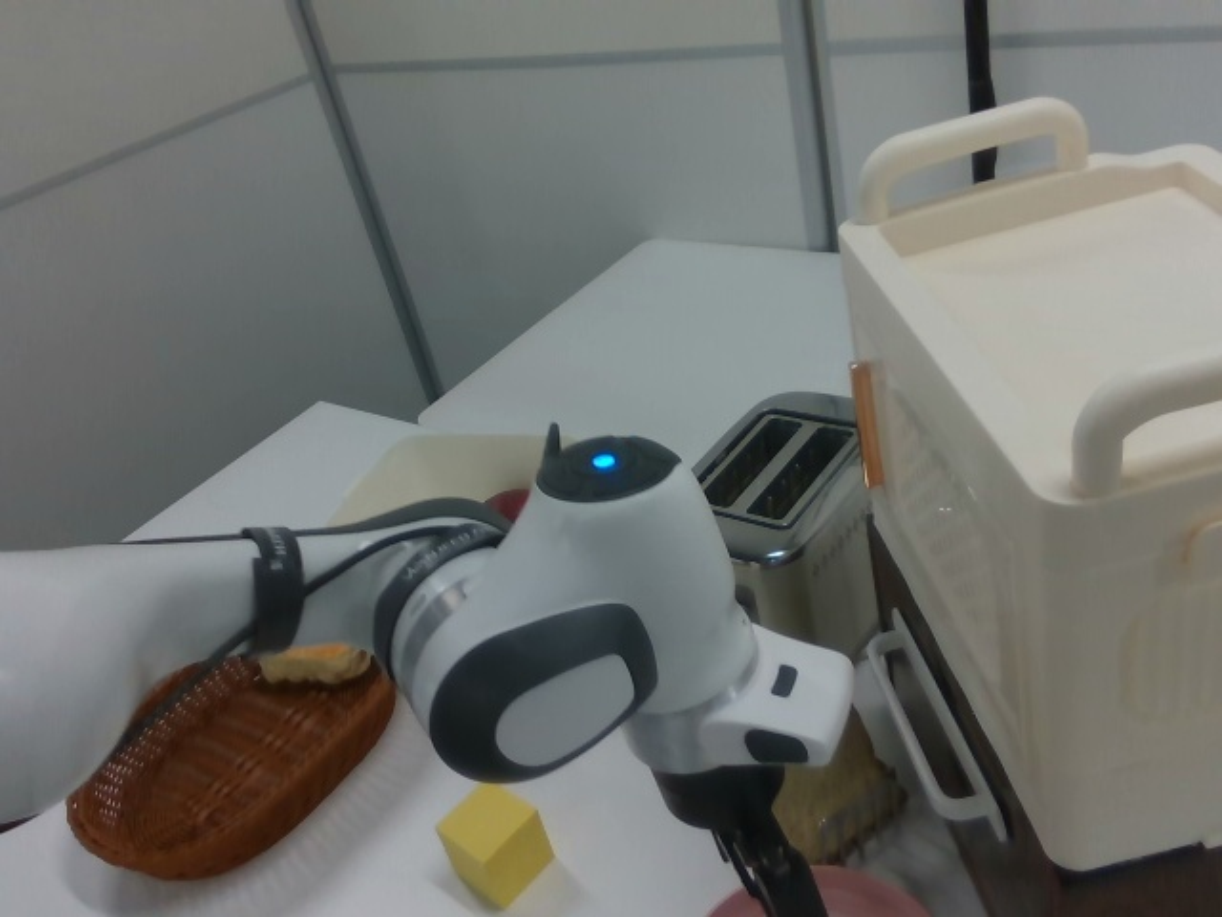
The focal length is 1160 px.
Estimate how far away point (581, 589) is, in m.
0.539
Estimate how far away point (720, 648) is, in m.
0.587
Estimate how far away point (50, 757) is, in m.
0.438
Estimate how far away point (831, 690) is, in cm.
60.1
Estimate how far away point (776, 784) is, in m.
0.652
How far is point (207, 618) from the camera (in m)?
0.563
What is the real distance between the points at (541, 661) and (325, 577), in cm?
14.0
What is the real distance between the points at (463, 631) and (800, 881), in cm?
25.0
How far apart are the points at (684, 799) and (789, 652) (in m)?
0.103
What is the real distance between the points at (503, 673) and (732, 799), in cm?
18.5
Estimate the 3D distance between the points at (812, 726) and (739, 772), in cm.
6.5
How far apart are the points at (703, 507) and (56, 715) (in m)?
0.293
